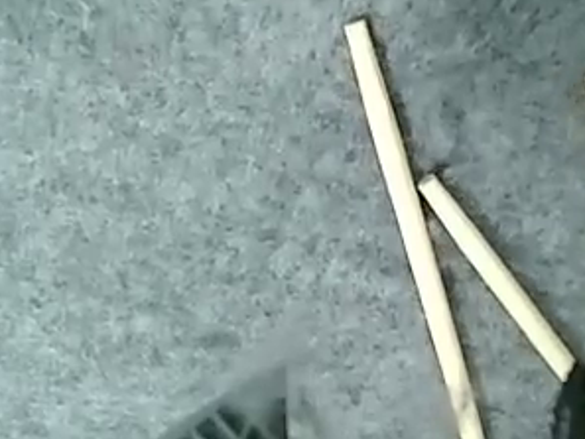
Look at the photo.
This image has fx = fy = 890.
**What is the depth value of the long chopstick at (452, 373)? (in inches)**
7.9 inches.

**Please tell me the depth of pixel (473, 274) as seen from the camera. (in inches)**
7.7 inches.

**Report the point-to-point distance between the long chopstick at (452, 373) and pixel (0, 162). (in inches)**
4.3 inches.

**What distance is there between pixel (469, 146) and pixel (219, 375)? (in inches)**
3.1 inches.

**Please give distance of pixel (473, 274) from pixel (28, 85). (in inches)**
4.0 inches.

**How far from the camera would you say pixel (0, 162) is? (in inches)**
7.6 inches.

